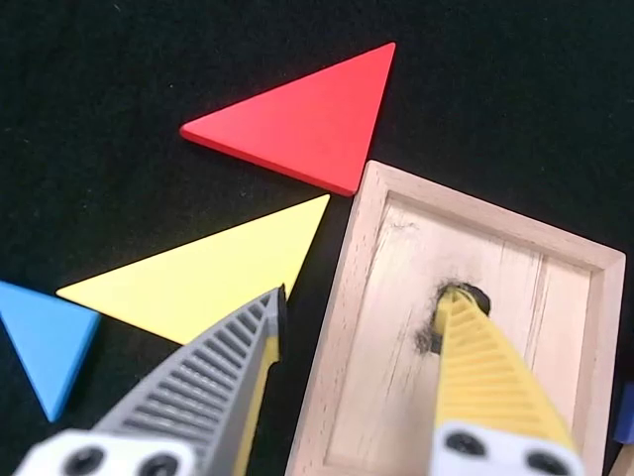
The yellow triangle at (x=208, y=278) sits 15.0 centimetres from the camera.
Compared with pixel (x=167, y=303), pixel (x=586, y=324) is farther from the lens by 3.8 centimetres.
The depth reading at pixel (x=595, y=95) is 20.6 centimetres.
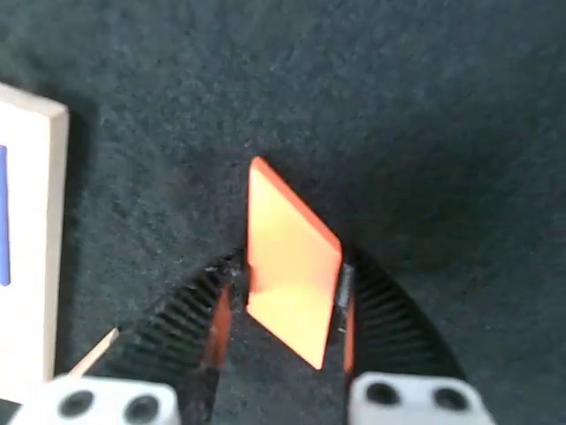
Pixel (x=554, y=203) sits 11.5 centimetres from the camera.
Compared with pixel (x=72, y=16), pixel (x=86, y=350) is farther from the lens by 6.6 centimetres.
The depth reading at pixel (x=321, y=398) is 17.2 centimetres.
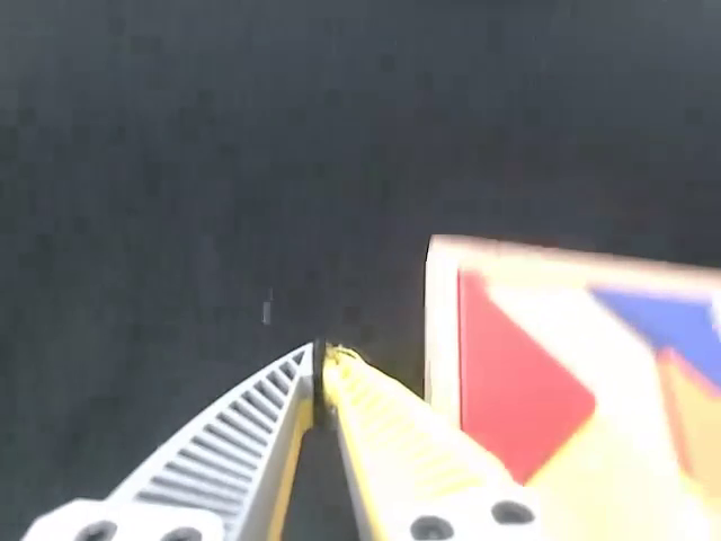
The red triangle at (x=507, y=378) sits 17.1 centimetres from the camera.
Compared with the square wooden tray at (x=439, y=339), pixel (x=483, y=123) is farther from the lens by 6.1 centimetres.
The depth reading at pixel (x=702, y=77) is 26.4 centimetres.
